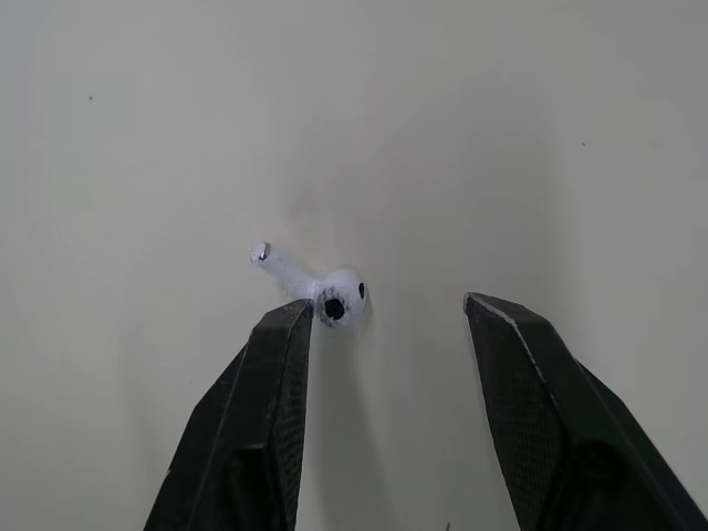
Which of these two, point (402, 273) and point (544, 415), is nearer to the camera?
point (544, 415)

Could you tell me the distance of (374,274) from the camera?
0.378 feet

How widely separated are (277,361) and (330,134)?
67 mm

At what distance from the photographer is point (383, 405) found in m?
0.116

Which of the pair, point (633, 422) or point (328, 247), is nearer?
point (633, 422)

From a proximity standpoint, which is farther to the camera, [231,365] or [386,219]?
[386,219]

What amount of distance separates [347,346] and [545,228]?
0.064 m

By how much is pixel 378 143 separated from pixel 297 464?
0.080 m

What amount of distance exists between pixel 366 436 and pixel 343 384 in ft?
0.052

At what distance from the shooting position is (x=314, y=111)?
0.375ft

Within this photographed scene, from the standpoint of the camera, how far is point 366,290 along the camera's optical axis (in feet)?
0.378

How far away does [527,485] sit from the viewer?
0.070 meters

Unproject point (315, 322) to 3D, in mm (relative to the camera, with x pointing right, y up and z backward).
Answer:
(-11, -15, -116)

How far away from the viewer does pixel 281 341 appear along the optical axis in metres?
0.076

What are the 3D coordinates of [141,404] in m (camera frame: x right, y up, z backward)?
(-0.059, -0.038, -0.117)

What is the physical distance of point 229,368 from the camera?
7.2 centimetres

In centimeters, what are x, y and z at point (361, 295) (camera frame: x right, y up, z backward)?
(0.2, -0.8, -11.4)

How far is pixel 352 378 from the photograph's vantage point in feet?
0.380

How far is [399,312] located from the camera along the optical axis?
0.379 feet

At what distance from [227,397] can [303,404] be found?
0.082 ft
